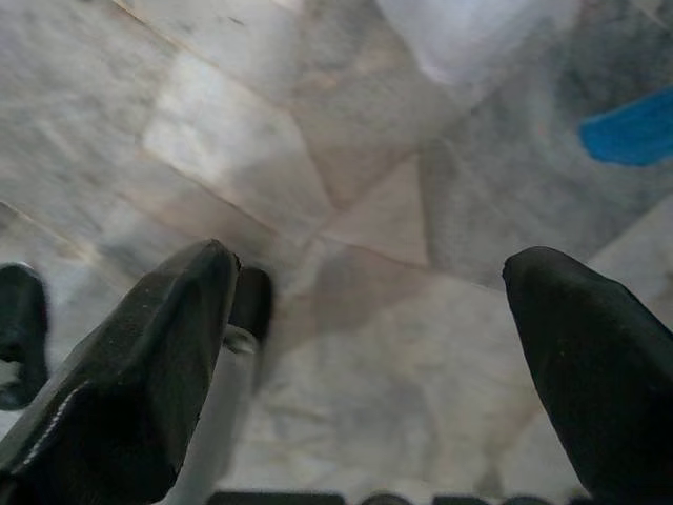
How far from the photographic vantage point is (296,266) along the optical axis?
0.646 m

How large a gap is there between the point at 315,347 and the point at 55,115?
49.8 centimetres

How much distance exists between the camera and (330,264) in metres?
0.652

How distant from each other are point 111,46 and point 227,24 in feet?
0.536

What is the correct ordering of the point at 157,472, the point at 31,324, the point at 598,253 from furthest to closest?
1. the point at 598,253
2. the point at 31,324
3. the point at 157,472

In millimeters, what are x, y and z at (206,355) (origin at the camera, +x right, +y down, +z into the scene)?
(-25, 21, 82)

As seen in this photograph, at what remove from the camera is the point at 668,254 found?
75.6 cm

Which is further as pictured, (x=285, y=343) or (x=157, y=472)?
(x=285, y=343)

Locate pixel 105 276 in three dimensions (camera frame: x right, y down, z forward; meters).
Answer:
(-0.327, 0.042, 0.609)

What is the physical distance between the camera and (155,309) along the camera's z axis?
2.63 inches

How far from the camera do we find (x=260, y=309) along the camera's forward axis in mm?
630

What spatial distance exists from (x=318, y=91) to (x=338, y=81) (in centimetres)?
3.3

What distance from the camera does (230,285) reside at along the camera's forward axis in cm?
9.9

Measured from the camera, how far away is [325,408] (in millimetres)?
676

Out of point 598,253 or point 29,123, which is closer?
point 29,123

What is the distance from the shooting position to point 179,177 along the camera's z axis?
616 millimetres

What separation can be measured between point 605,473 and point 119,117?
0.674m

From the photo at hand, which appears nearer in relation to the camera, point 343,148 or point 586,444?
point 586,444

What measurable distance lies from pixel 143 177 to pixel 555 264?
2.037ft

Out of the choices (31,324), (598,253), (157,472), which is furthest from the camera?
(598,253)

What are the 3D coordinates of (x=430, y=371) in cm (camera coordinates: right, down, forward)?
(15.6, 20.4, 69.7)

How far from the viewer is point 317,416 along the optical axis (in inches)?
26.57
